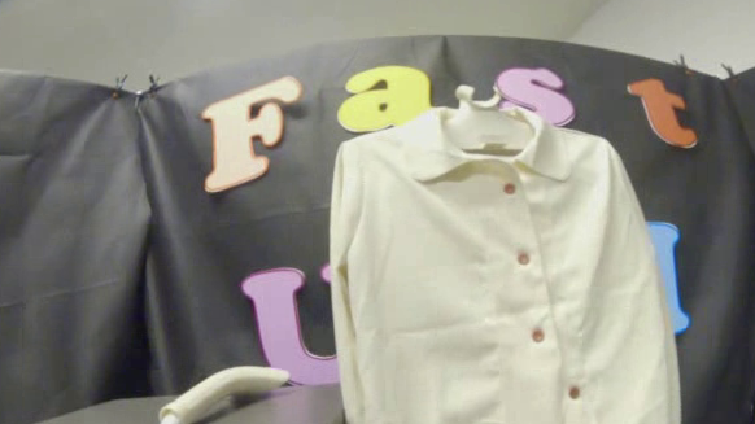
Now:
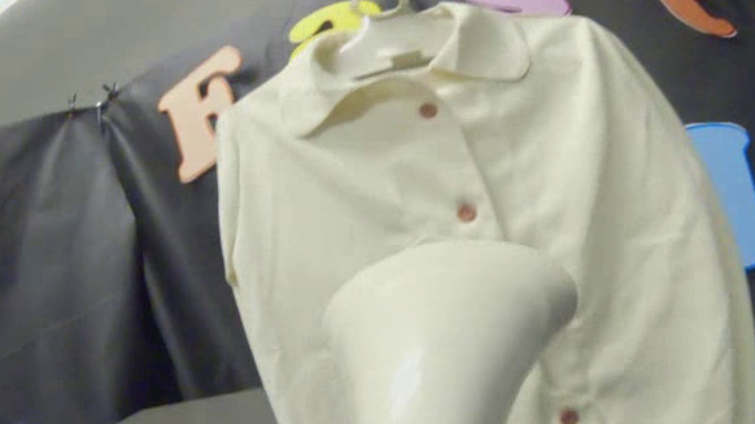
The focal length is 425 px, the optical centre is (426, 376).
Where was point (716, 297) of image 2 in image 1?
[659, 328]
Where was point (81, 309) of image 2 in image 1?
[80, 285]
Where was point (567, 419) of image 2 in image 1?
[573, 393]
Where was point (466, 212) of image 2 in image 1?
[523, 258]
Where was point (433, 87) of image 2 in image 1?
[518, 174]
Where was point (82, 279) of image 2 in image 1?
[88, 257]
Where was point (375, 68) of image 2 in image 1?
[475, 146]
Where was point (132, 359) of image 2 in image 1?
[116, 350]
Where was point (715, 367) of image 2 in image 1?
[657, 369]
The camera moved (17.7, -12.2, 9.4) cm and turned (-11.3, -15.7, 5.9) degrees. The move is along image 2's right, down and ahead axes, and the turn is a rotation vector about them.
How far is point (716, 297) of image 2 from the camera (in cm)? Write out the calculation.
Same point in image 1: (659, 328)
Lens distortion: too large to triangulate
Estimated depth ≈ 26.2 cm
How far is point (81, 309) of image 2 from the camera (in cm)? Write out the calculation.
Same point in image 1: (80, 285)
Lens distortion: too large to triangulate
Estimated depth ≈ 64.0 cm
